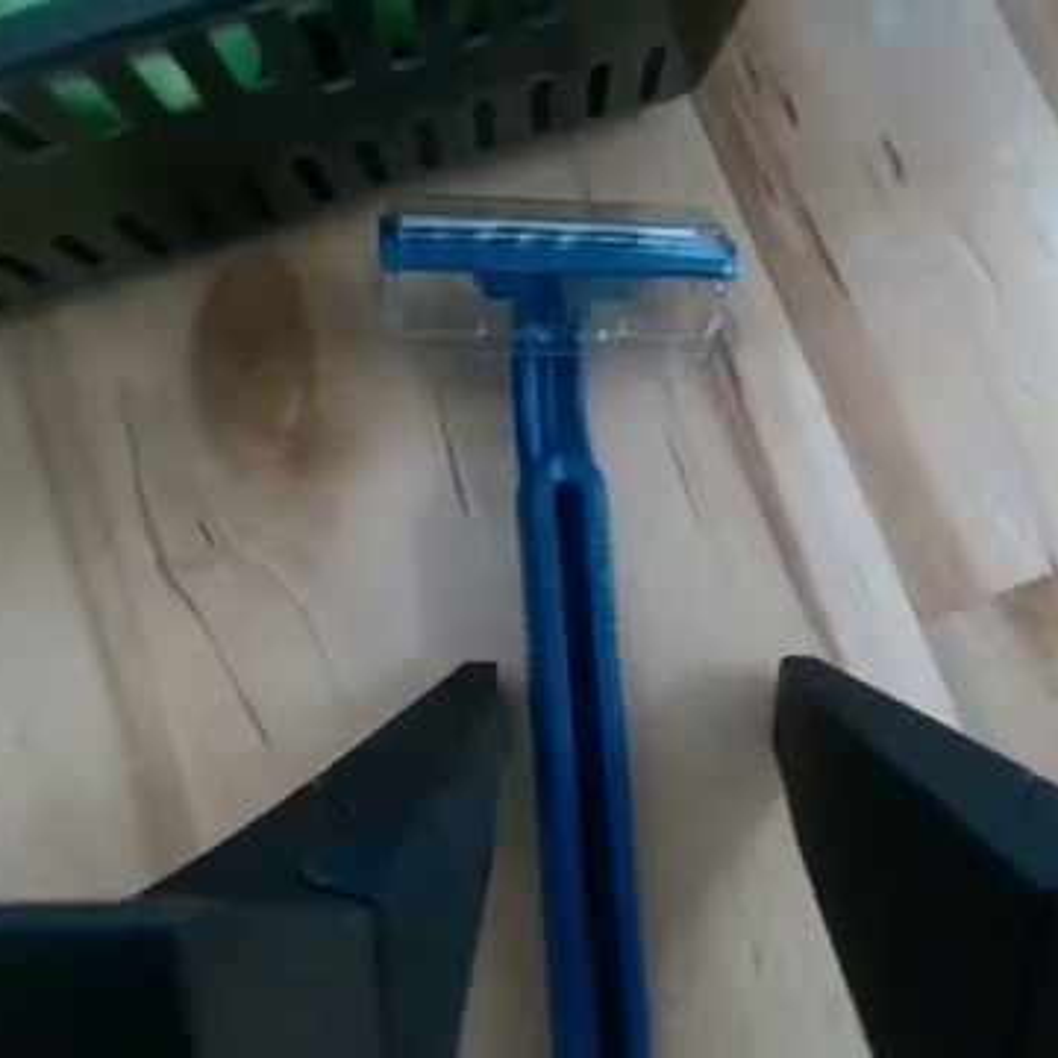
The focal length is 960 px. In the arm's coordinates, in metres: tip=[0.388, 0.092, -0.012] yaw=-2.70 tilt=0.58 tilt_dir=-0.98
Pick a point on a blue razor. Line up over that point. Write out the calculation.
Blue razor: at (559, 530)
Spot straight below the gripper: (655, 693)
Offset right in the image ≈ -0.010 m
Offset up in the image ≈ 0.018 m
Image right, in the arm's axes = (cos(yaw), sin(yaw)) = (cos(-2.70), sin(-2.70)) = (-0.904, -0.427)
Image up, in the arm's axes = (-sin(yaw), cos(yaw)) = (0.427, -0.904)
Move = offset right * image right + offset up * image up = -0.010 * (-0.904, -0.427) + 0.018 * (0.427, -0.904) = (0.017, -0.012) m
Target = tip + move = (0.388, 0.092) + (0.017, -0.012) = (0.405, 0.080) m
Distance to move = sqrt(0.017^2 + (-0.012)^2) = 0.021 m
Lined up to begin with (within 0.02 m)? 0.021 >= 0.02, so no
